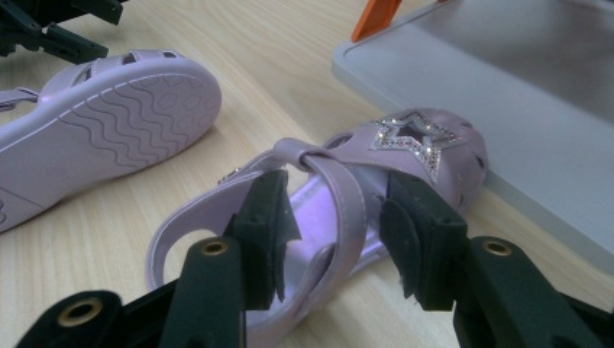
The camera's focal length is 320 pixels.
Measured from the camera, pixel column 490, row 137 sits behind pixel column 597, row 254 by 4.6 cm.
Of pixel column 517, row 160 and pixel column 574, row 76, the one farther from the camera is pixel column 574, row 76.
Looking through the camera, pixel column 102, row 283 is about 16.2 cm away.
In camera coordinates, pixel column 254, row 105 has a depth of 24.1 cm.
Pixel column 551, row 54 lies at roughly 24.0 cm from the camera.
